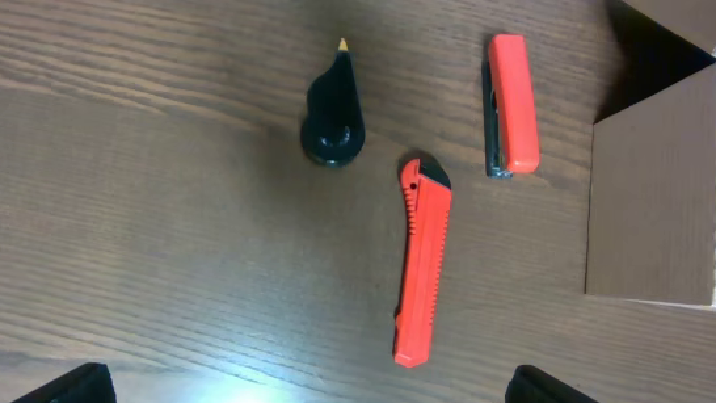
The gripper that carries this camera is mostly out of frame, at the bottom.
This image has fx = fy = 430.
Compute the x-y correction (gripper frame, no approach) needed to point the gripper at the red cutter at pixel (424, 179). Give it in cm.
Move 8.5 cm to the right and 2.5 cm down.
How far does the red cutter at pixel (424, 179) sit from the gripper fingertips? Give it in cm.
Distance is 24.0 cm.
